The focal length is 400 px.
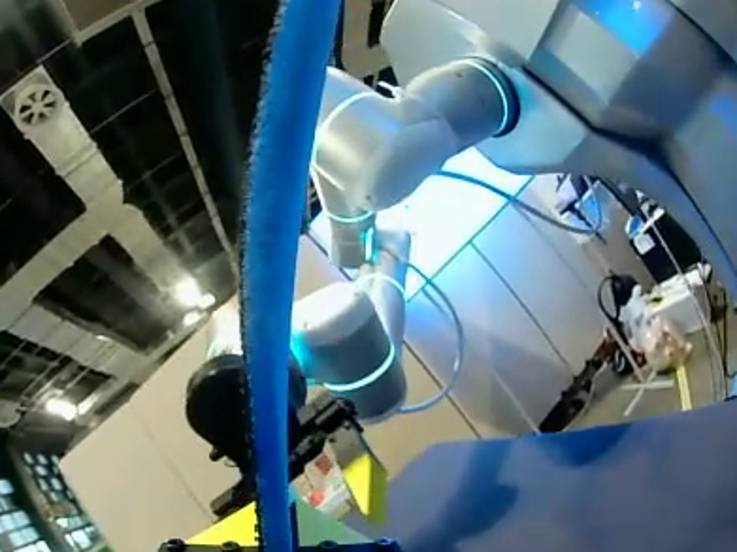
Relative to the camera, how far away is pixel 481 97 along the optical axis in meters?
0.49

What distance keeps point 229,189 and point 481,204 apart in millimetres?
5979

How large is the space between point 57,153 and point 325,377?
593.2 centimetres

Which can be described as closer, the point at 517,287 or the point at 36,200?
the point at 517,287

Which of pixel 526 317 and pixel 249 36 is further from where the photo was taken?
pixel 249 36

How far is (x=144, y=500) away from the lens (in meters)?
1.91

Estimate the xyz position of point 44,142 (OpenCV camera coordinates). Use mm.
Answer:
(-4197, -2130, 3923)

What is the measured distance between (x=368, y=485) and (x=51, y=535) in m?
9.20

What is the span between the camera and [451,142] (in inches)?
18.04

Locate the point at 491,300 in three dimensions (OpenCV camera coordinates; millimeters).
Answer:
(781, 129, 2451)

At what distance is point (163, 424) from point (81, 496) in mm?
856

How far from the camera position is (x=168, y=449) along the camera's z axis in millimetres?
2039

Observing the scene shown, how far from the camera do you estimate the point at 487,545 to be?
36.7 centimetres

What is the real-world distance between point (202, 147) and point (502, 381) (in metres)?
5.87

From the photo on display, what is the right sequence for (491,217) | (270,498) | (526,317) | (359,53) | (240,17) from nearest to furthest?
(270,498), (491,217), (526,317), (240,17), (359,53)

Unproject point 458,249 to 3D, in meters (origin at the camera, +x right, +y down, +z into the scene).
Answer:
(0.449, -0.139, 1.943)

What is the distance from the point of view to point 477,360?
90.46 inches

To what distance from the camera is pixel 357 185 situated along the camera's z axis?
16.69 inches

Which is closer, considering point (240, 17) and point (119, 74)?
point (119, 74)

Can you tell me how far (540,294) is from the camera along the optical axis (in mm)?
2524

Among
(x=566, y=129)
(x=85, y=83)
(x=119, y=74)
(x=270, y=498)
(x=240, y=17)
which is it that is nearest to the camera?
(x=270, y=498)

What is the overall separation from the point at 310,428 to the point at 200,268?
7.85 metres

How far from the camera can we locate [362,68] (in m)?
7.19
